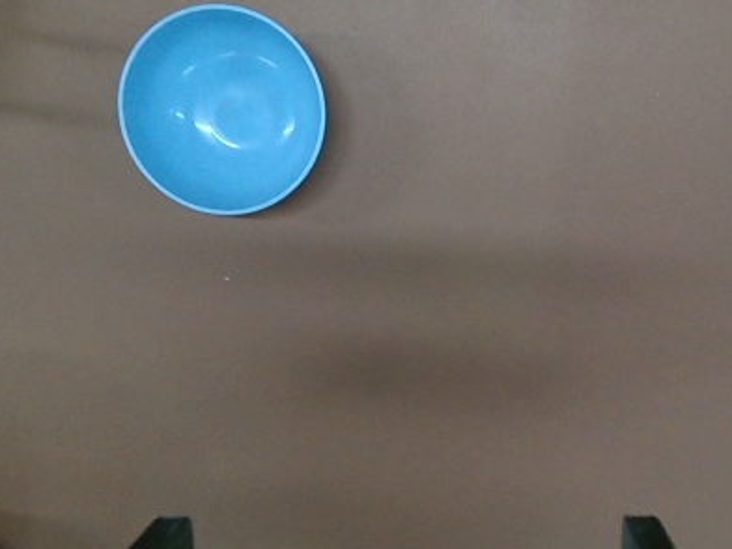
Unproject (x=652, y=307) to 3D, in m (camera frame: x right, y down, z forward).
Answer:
(0.217, 0.025, 0.526)

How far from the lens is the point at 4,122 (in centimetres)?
55.0

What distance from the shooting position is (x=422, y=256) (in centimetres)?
53.7

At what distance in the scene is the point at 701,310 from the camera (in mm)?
523

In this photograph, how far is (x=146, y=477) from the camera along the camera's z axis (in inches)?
23.65

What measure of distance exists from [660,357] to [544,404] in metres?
0.096

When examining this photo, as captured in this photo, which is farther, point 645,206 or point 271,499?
point 271,499

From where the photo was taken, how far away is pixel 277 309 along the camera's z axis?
558 mm

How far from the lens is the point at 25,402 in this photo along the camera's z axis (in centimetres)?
59.7

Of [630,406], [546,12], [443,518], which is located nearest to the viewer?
[546,12]

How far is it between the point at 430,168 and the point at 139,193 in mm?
214

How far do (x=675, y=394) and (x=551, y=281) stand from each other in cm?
13.5

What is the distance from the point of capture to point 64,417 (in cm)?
59.7

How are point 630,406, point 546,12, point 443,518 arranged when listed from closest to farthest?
point 546,12, point 630,406, point 443,518

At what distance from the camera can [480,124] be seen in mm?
512

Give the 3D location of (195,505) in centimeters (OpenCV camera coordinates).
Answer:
(-13.4, 18.4, 60.2)

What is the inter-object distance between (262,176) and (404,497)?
0.901 ft

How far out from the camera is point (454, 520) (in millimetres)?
581

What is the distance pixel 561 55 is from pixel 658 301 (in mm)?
197

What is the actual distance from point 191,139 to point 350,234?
0.423ft

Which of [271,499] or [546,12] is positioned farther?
[271,499]

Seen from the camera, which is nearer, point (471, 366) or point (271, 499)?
point (471, 366)

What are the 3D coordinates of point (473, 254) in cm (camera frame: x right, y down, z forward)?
(8.0, -1.5, 53.3)
